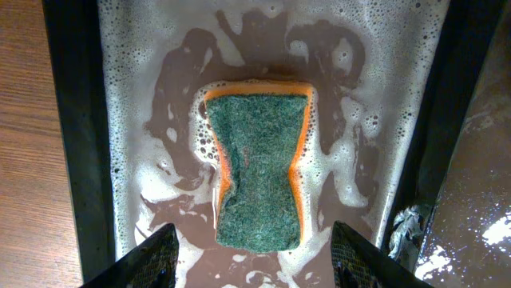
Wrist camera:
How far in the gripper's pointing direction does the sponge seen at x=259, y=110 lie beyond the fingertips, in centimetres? 5.0cm along the approach axis.
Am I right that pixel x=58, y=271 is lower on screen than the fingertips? Yes.
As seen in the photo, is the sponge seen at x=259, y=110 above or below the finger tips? The sponge seen at x=259, y=110 appears above the finger tips in the photo.
